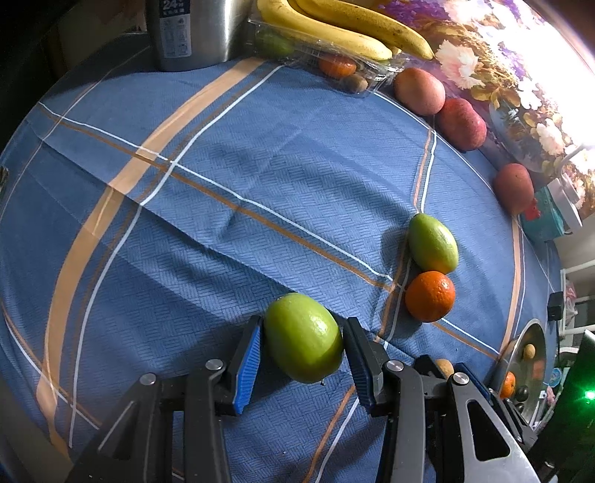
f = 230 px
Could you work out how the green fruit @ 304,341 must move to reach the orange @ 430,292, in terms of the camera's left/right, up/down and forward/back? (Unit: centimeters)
Right 8.6 cm, up 1.4 cm and forward 3.9 cm.
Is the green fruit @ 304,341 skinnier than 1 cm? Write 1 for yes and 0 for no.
0
